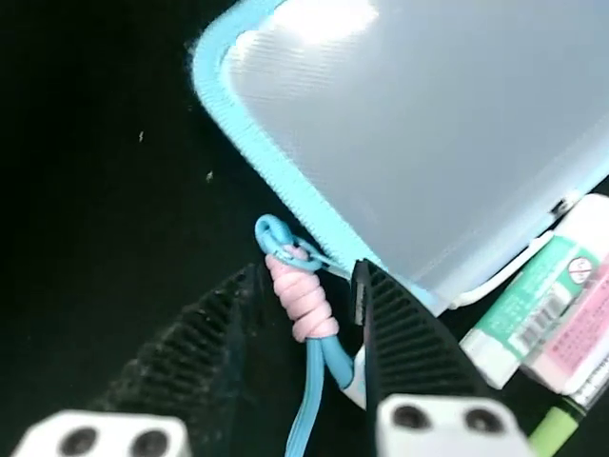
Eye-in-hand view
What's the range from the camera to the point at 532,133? around 175 millimetres
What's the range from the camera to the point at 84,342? around 151 millimetres
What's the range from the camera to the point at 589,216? around 169 millimetres
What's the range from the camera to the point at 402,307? around 109 millimetres
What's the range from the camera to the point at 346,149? around 165 millimetres
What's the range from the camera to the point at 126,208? around 155 millimetres
